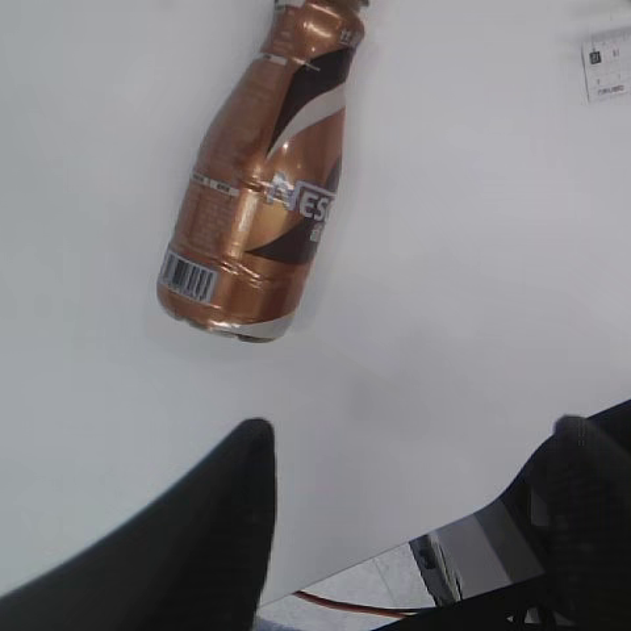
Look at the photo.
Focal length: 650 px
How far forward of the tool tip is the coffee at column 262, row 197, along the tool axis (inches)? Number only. 5.6
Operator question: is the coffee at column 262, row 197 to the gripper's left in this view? yes
